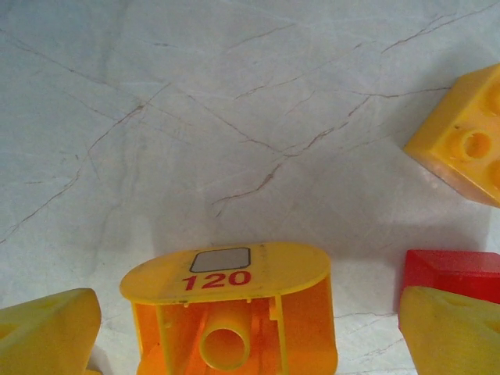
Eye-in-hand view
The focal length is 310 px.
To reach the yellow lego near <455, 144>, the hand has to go right.
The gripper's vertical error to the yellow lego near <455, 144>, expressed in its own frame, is 4.5 cm up.
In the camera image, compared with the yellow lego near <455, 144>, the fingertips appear lower.
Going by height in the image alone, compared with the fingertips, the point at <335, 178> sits higher.
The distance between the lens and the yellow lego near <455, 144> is 8.9 cm.
